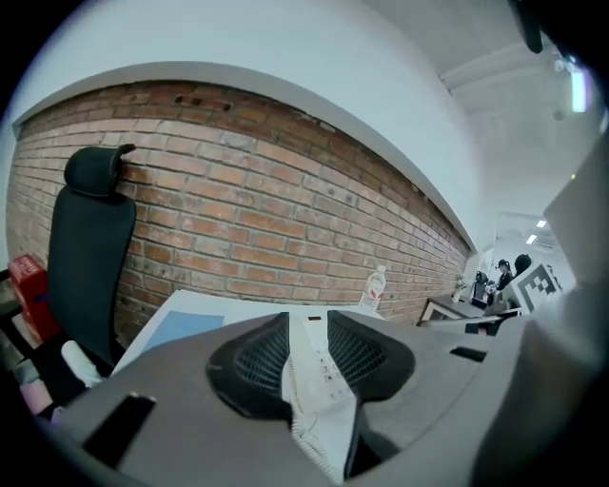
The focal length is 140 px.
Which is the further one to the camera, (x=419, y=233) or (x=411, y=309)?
(x=411, y=309)

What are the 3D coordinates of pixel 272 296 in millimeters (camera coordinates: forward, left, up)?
(522, 126, -205)

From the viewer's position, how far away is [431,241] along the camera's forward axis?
899 millimetres

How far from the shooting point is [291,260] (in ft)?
1.722

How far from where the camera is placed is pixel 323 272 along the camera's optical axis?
58.2 centimetres

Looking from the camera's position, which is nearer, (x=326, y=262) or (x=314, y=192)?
(x=314, y=192)

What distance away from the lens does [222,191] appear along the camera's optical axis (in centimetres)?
40.6

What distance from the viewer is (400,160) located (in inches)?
20.09

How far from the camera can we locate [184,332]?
233mm

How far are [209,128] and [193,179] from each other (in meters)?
0.181

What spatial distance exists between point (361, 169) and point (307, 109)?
32.7 centimetres

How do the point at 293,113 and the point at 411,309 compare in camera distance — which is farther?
the point at 411,309

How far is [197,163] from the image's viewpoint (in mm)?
360

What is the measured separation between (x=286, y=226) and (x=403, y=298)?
95.3 cm

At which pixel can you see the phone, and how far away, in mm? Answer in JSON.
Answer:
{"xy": [320, 361], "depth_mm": 301}

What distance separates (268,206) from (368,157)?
1.664 ft

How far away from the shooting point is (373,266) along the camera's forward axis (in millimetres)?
686

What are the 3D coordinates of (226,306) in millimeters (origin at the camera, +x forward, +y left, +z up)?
(401, 249, -203)
